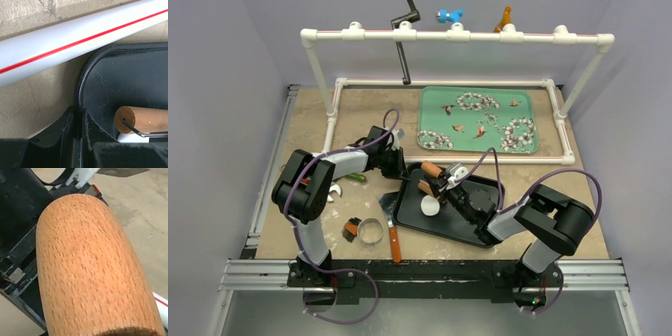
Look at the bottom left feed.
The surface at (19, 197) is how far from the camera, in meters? 0.230
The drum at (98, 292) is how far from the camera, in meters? 0.085
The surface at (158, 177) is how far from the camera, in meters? 0.510
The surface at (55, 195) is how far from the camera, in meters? 0.257
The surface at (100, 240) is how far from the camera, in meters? 0.098
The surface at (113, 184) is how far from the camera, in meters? 0.496
